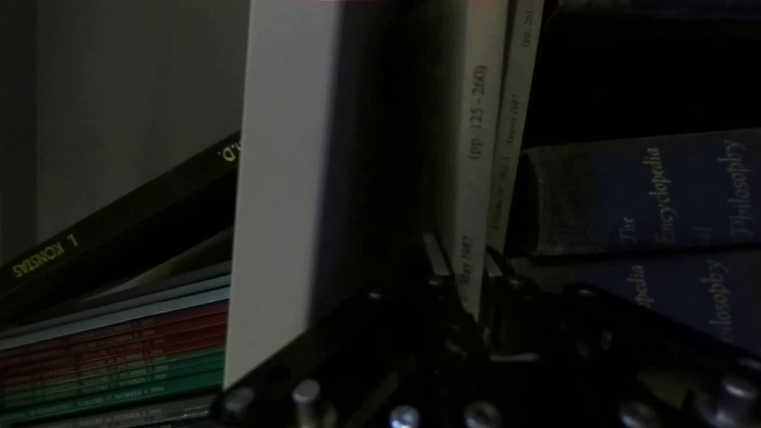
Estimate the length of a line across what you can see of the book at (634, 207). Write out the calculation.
True size ≈ 4.6 cm
Edge pixels: (631, 139), (637, 250)
Size in the image = √((637 − 631)² + (250 − 139)²) = 111 px
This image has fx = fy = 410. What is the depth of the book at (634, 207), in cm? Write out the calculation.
Depth = focal length × true size / size in the image = 410 × 4.6 / 111 = 17.0 cm
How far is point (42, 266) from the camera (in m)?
0.198
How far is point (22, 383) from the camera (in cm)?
28.0
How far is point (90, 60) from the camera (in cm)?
43.4
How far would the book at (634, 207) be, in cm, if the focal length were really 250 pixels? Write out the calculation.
Depth = focal length × true size / size in the image = 250 × 4.6 / 111 = 10.4 cm
